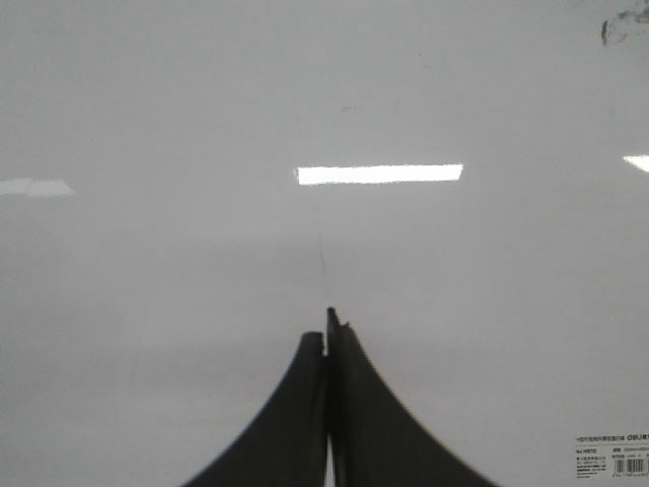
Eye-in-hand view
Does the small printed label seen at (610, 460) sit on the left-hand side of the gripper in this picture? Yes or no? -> No.
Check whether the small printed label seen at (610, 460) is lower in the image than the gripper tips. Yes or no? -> Yes.
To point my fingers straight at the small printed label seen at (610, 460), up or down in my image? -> down
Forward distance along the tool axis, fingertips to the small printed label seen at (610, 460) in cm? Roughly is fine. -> 16
